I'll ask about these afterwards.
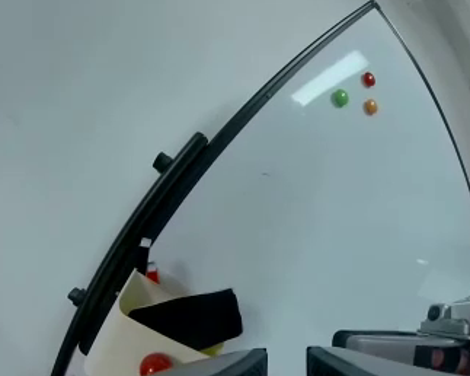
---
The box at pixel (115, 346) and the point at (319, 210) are 322mm apart.
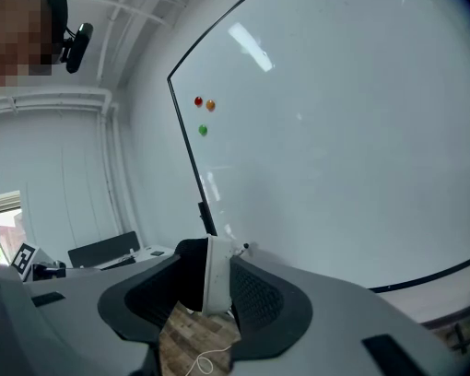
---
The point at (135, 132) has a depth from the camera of 1526mm.
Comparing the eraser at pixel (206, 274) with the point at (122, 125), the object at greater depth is the point at (122, 125).
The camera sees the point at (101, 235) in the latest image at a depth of 1074mm.
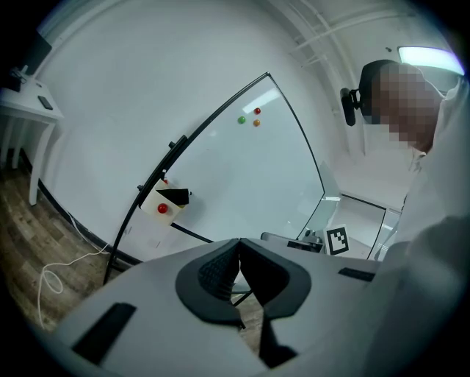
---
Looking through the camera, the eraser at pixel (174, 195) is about 325mm away.
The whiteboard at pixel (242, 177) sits 515mm from the camera.
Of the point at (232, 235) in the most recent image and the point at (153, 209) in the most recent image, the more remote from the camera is the point at (232, 235) in the most recent image.
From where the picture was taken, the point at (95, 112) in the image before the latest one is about 1183mm away.
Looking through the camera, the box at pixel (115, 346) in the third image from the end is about 158mm away.
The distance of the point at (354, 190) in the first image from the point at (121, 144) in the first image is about 365mm.
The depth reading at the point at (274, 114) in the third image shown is 508mm.
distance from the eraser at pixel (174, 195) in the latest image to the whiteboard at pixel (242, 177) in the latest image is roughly 302mm
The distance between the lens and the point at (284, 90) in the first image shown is 335mm.
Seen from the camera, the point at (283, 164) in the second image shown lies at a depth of 311mm.
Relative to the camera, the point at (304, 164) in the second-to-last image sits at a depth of 286mm.
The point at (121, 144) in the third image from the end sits 277mm from the camera.
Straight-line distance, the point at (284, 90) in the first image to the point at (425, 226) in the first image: 481mm.
